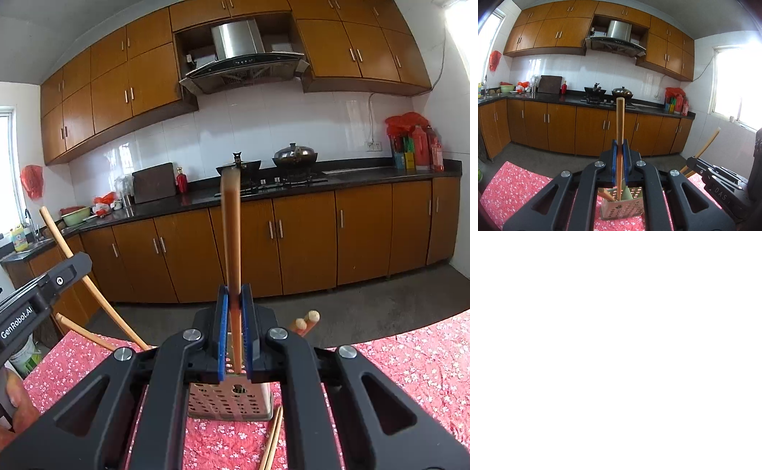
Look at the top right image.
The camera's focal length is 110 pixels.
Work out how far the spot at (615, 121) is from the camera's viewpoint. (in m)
Roughly 1.352 meters
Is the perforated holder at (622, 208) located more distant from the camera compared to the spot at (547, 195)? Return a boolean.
True
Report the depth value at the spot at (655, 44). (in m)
Roughly 1.396 meters
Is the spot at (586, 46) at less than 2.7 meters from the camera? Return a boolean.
True
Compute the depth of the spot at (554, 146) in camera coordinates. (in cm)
Roughly 125.1 centimeters
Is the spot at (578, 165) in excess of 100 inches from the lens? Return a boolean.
False
